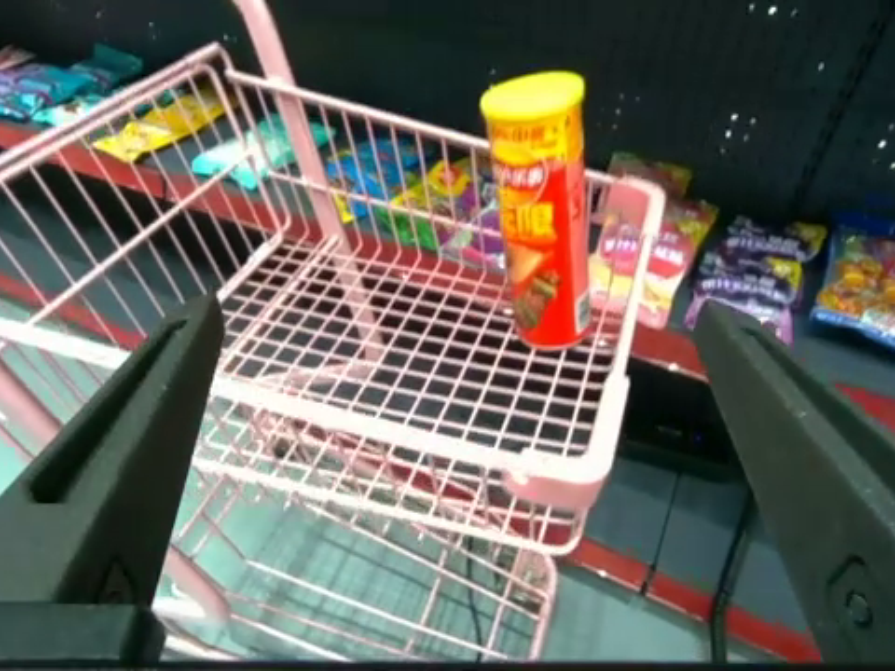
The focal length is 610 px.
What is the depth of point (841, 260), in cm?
70.2
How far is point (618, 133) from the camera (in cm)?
85.4
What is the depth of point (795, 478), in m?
0.094
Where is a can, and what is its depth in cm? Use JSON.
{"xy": [532, 105], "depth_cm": 39.5}
